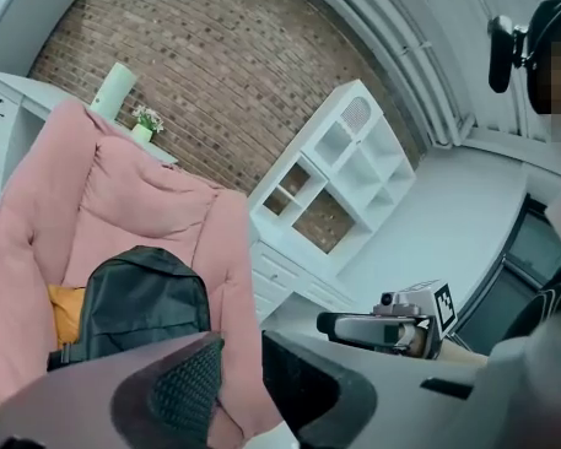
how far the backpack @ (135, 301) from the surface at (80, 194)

As the crow flies, the backpack @ (135, 301) to the surface at (80, 194) is 278 mm.

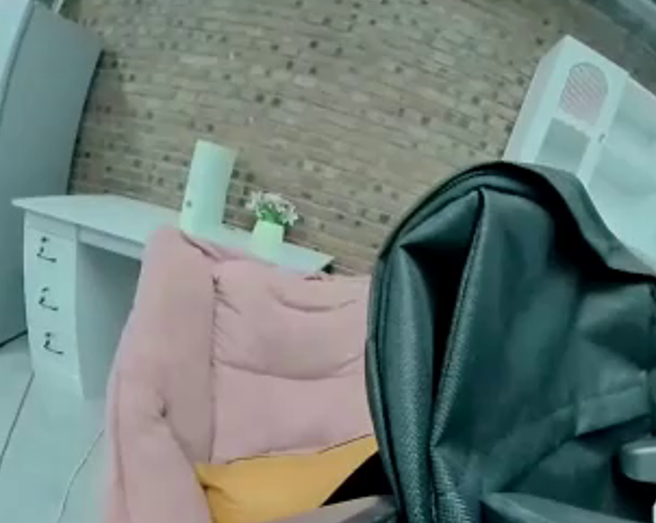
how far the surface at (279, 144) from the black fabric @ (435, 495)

As the crow flies, the surface at (279, 144) to the black fabric @ (435, 495) is 1611 mm.

